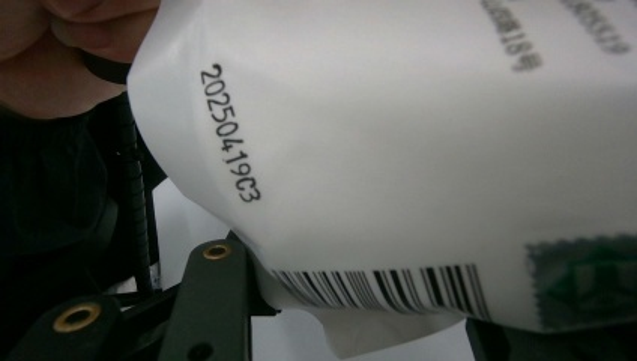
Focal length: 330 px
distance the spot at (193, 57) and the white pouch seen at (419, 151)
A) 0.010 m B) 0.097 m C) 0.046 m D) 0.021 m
C

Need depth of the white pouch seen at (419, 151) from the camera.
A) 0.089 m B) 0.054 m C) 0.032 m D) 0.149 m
B

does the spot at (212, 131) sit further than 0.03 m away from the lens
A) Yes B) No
A

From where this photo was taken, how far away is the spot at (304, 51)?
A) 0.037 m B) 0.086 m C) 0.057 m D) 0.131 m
C

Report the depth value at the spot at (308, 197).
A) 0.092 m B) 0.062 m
B

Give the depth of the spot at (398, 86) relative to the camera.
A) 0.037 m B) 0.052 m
B

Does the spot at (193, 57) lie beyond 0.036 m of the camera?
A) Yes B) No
A

